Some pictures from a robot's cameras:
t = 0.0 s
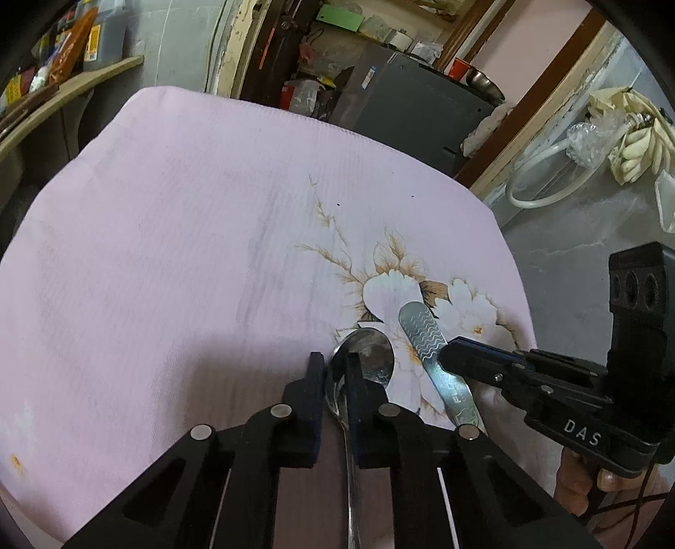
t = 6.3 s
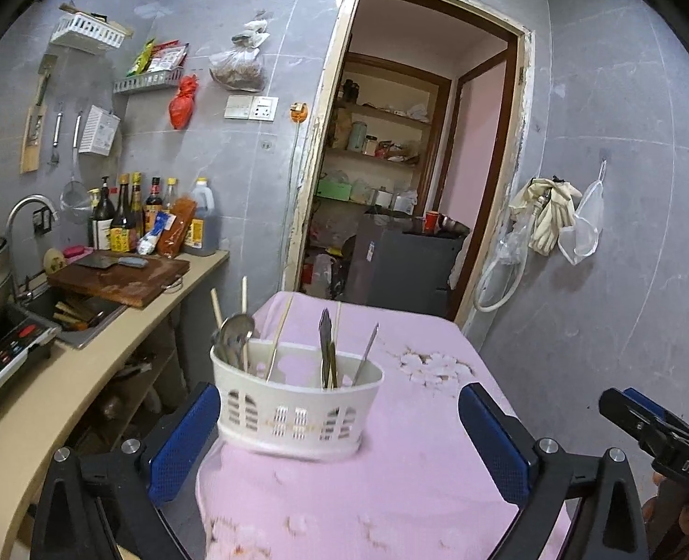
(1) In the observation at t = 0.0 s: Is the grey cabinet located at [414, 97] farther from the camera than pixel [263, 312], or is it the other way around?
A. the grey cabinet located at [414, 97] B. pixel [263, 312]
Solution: A
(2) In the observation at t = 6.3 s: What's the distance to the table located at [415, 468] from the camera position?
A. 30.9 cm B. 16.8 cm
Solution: A
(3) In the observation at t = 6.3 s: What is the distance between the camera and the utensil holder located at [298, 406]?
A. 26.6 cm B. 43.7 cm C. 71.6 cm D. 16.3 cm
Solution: A
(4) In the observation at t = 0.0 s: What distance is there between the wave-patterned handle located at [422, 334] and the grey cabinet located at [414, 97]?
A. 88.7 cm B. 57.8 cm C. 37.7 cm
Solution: A
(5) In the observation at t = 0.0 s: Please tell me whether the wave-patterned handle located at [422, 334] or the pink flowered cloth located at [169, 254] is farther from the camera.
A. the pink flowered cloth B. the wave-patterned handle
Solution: B
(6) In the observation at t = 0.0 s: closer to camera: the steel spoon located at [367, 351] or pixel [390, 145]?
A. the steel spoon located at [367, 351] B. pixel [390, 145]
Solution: A
